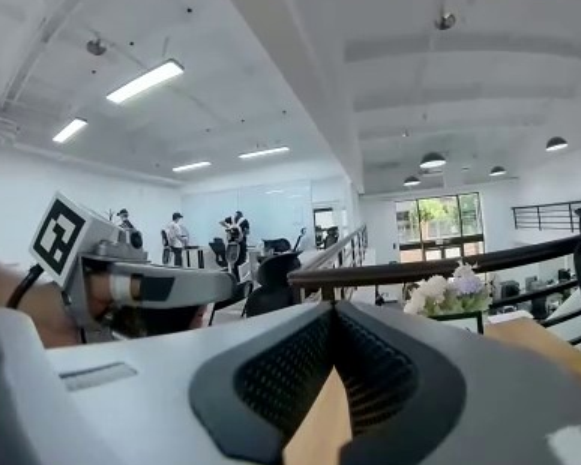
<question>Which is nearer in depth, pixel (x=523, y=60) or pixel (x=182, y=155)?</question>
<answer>Pixel (x=523, y=60).</answer>
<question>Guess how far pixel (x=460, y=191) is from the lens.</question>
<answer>About 17.0 feet.</answer>
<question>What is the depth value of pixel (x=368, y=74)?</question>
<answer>About 9.6 feet.</answer>
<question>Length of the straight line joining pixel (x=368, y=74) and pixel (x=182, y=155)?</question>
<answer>About 16.8 feet.</answer>
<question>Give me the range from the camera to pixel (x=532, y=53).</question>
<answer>About 5.1 feet.</answer>
